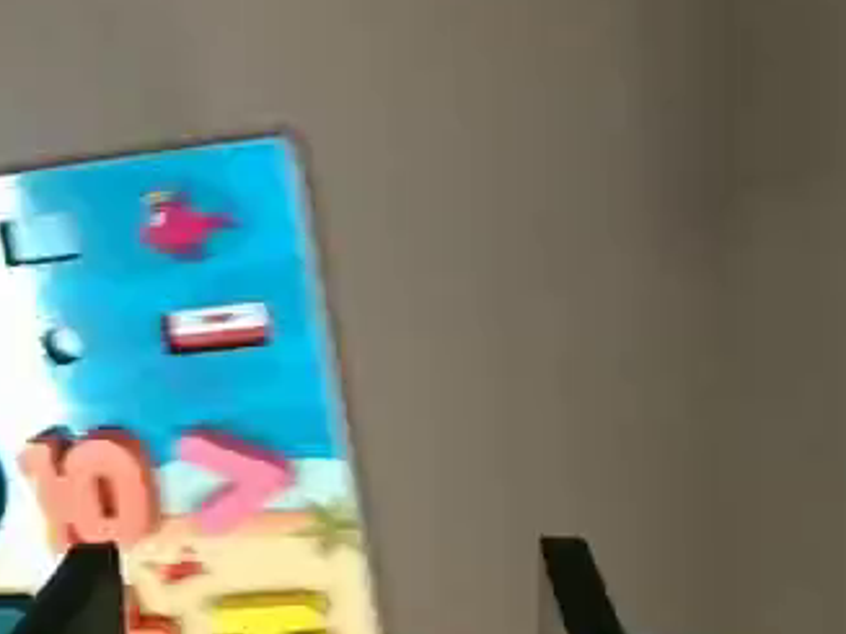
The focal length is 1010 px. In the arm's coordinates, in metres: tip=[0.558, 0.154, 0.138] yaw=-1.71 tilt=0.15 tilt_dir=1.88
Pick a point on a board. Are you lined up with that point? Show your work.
Board: pixel (239, 200)
Spot straight below the gripper: (429, 320)
Error right in the image ~ -0.054 m
Error up in the image ~ 0.035 m
Image right, in the arm's axes = (cos(yaw), sin(yaw)) = (cos(-1.71), sin(-1.71)) = (-0.139, -0.990)
Image up, in the arm's axes = (-sin(yaw), cos(yaw)) = (0.990, -0.139)
Move = error right * image right + error up * image up = -0.054 * (-0.139, -0.990) + 0.035 * (0.990, -0.139) = (0.042, 0.049) m
New position = tip + move = (0.558, 0.154) + (0.042, 0.049) = (0.600, 0.203) m
Distance to move = sqrt(0.042**2 + 0.049**2) = 0.065 m
Lined up (within 0.02 m)? 0.065 >= 0.02, so no
